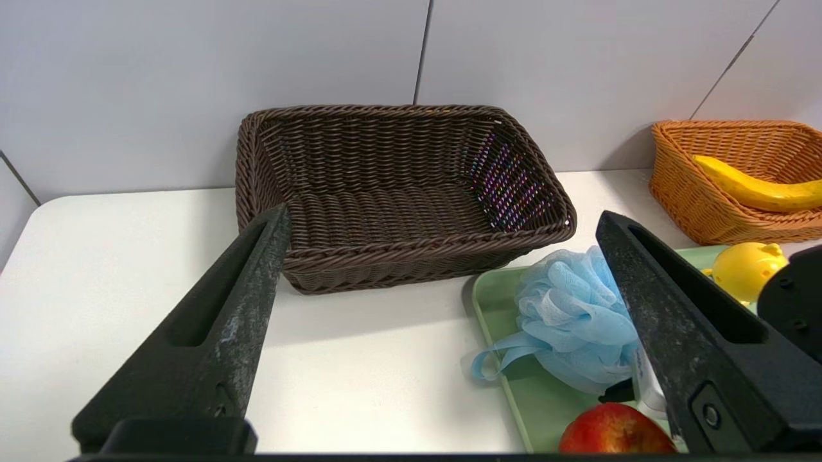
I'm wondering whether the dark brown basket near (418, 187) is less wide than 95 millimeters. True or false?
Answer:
false
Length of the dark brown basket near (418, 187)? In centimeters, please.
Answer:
29.5
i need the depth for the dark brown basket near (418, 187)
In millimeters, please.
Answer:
508
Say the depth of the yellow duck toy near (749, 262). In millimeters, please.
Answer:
353
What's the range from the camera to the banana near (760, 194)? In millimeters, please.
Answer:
551
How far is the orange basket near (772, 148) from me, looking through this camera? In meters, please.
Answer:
0.631
